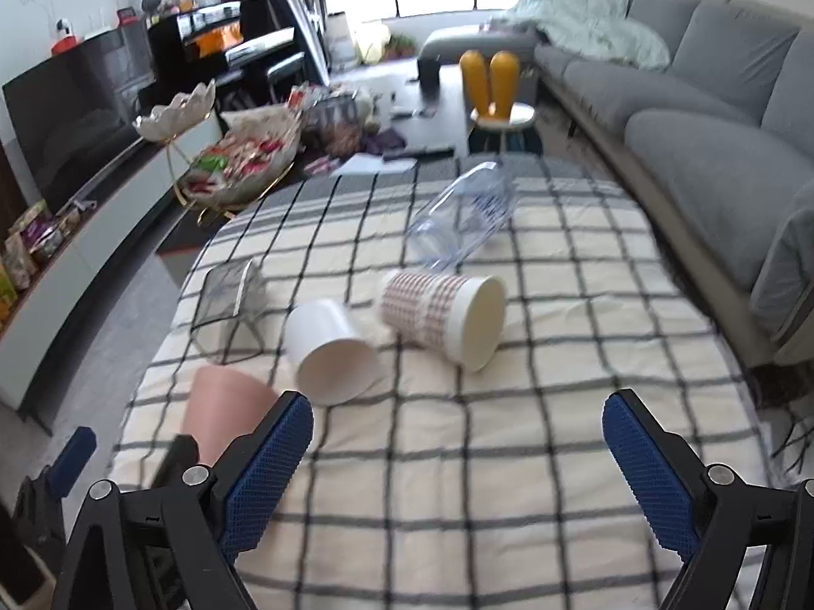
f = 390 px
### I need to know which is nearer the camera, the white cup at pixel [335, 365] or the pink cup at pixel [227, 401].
pink cup

